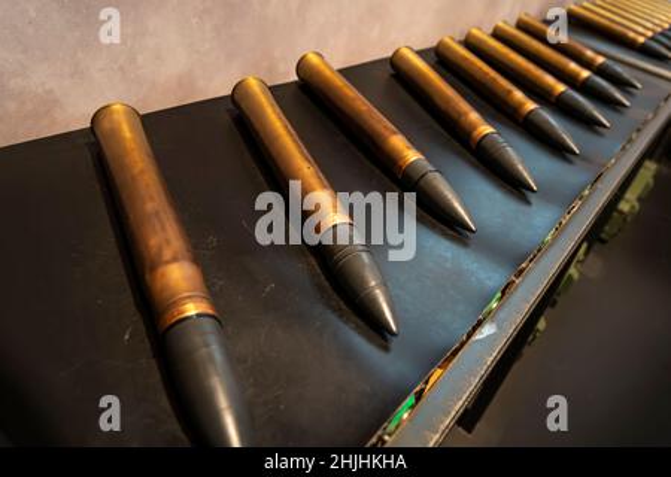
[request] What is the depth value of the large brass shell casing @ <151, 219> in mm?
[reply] 444 millimeters
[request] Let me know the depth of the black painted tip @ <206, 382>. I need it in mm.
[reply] 372 millimeters
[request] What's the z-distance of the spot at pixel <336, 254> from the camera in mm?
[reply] 465 millimeters
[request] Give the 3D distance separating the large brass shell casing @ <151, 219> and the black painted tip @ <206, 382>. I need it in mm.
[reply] 129 millimeters
